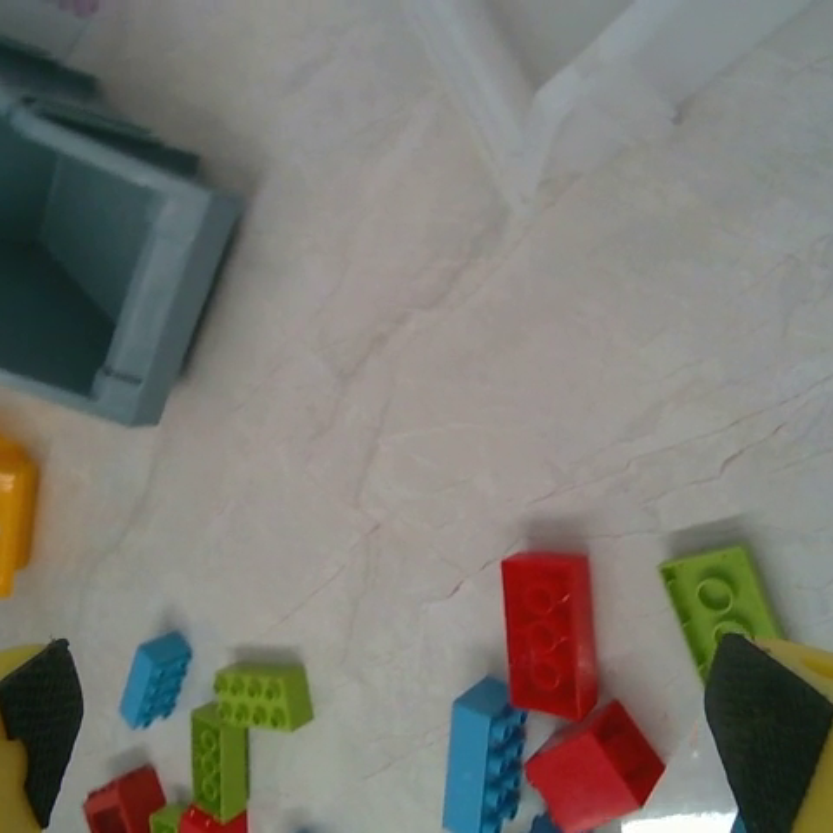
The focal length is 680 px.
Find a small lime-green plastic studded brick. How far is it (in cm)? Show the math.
Location: (259, 695)
Opposite edges: (262, 727), (264, 664)
Size in pixels = √((264 − 262)² + (727 − 664)²) = 63 px
True size ≈ 3.5 cm
Distance from the camera = focal length × true size ÷ size in pixels = 680 × 3.5 ÷ 63 = 37.8 cm
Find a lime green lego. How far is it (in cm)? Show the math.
Location: (714, 589)
Opposite edges: (680, 622), (761, 590)
Size in pixels = √((761 − 680)² + (622 − 590)²) = 87 px
True size ≈ 3.2 cm
Distance from the camera = focal length × true size ÷ size in pixels = 680 × 3.2 ÷ 87 = 25.0 cm
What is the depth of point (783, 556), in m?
0.24
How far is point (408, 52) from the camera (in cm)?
32.7
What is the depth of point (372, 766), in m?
0.38
